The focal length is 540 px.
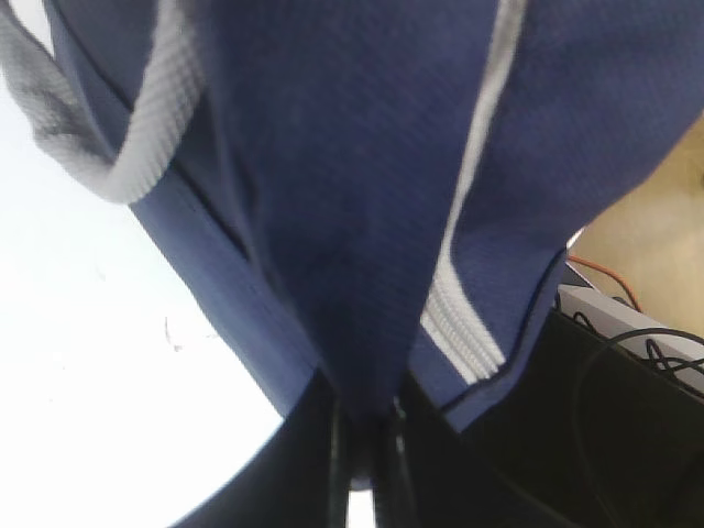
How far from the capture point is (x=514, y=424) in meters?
0.684

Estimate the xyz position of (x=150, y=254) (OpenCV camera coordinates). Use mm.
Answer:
(-109, 5, 294)

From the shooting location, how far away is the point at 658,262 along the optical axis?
123.6cm

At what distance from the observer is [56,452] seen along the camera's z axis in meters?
0.288

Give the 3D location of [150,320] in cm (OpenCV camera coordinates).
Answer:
(-10.9, 4.1, 29.4)

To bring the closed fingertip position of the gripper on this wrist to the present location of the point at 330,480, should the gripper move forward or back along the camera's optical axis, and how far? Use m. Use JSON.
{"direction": "back", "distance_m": 0.048}

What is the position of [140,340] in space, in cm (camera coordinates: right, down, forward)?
(-11.4, 5.1, 29.3)

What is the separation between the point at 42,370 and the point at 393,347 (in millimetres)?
248

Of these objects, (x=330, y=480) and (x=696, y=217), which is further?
(x=696, y=217)

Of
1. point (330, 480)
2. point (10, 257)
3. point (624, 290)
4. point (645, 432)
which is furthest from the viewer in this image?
point (624, 290)

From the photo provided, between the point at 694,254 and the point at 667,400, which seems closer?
the point at 667,400

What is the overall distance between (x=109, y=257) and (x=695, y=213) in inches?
52.67

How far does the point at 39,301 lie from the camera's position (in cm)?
28.5

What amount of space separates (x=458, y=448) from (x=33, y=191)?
0.280 meters

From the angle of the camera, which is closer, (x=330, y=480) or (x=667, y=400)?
(x=330, y=480)

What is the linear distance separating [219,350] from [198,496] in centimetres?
8.0

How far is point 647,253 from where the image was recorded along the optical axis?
4.035ft

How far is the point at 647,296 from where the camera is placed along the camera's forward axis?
1224mm

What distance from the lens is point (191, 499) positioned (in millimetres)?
299

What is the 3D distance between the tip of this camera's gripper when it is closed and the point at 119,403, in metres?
0.219

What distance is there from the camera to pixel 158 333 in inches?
11.59

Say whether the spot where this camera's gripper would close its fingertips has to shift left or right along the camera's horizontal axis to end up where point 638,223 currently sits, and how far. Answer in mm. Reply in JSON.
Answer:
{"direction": "right", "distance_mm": 642}

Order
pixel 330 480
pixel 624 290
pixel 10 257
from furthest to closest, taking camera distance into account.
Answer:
1. pixel 624 290
2. pixel 10 257
3. pixel 330 480

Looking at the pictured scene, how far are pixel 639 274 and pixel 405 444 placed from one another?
1309mm

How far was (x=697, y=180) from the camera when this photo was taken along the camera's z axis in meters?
1.260

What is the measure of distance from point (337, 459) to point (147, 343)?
0.242 m

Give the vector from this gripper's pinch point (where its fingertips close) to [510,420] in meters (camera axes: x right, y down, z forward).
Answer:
(0.199, 0.187, 0.569)
